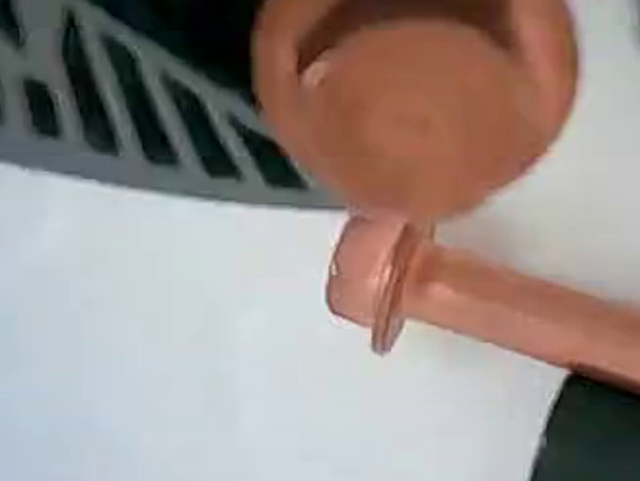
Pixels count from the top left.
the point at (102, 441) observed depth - 213 mm
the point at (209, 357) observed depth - 220 mm
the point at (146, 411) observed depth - 216 mm
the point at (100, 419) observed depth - 213 mm
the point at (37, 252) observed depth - 213 mm
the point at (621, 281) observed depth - 250 mm
